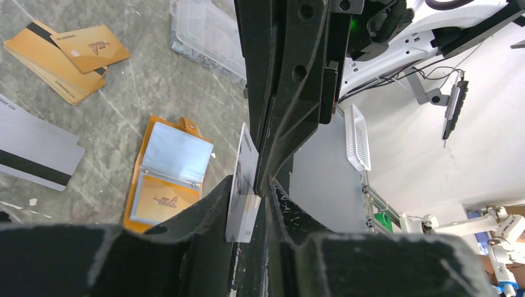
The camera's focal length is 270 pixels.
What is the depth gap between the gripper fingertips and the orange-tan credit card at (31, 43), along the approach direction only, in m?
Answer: ~0.199 metres
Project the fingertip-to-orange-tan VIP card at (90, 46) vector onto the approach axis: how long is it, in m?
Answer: ~0.244 metres
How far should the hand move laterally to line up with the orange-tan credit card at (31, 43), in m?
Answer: Left: 0.256 metres
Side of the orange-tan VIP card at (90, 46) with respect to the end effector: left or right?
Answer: Left
